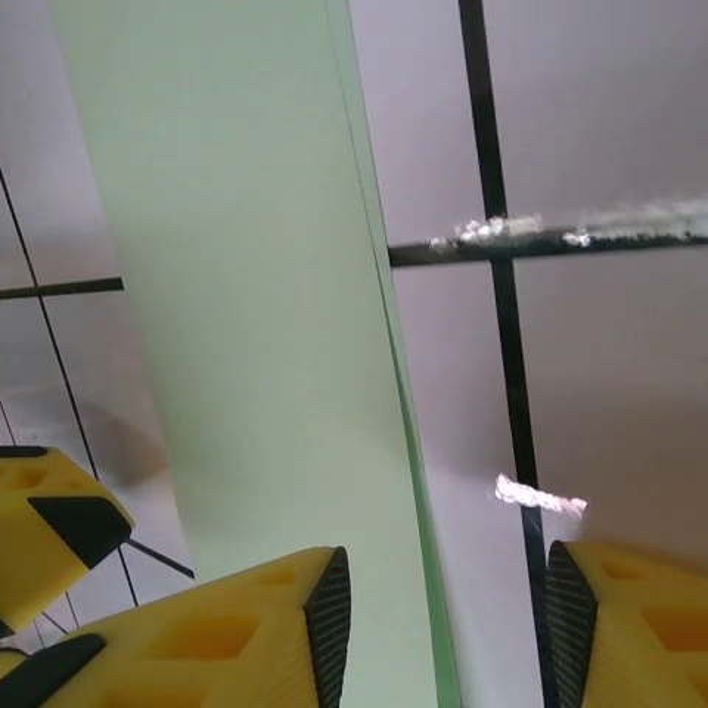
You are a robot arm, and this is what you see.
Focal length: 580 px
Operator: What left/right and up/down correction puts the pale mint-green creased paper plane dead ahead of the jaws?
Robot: Needs 46 millimeters left and 65 millimeters up to point at the pale mint-green creased paper plane.
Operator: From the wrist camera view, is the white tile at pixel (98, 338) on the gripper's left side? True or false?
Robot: true
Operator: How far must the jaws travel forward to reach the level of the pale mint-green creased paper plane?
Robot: Estimated 61 millimeters.
